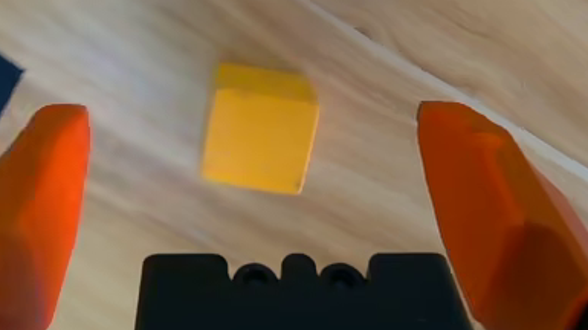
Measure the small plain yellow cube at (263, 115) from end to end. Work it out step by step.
Actual size ≈ 4.9 cm
Edge pixels: (251, 188), (271, 71)
Size in pixels = √((271 - 251)² + (188 - 71)²) = 119 px
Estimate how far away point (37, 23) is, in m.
0.250
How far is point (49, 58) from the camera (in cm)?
25.4
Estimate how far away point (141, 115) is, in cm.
26.1
